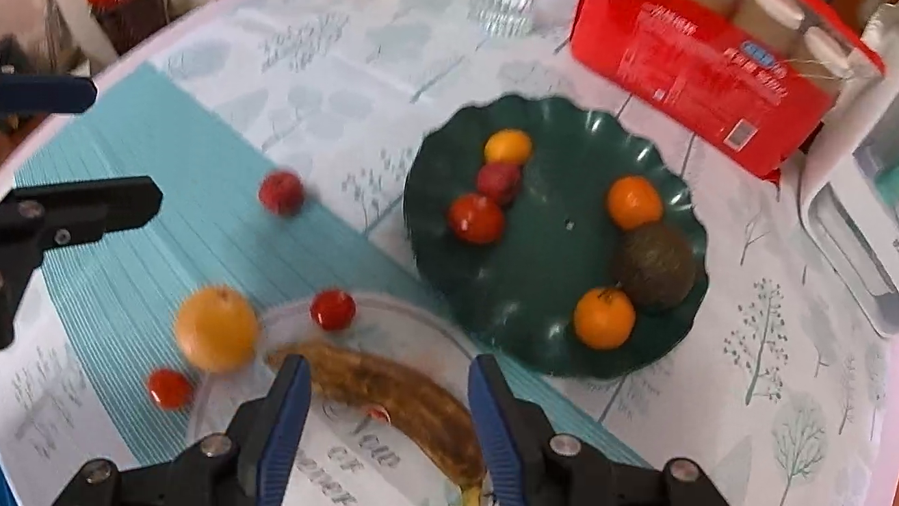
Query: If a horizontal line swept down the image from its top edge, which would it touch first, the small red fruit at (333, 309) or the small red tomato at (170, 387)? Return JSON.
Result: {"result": "the small red fruit"}
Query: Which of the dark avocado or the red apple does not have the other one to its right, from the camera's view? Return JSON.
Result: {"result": "the dark avocado"}
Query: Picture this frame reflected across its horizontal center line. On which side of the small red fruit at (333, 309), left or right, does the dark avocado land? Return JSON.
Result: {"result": "right"}
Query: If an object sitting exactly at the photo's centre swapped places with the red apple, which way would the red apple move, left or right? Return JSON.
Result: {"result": "right"}
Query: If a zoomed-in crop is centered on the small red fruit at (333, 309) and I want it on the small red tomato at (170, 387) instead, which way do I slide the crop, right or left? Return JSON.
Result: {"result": "left"}
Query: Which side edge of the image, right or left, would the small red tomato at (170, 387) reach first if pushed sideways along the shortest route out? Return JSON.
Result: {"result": "left"}
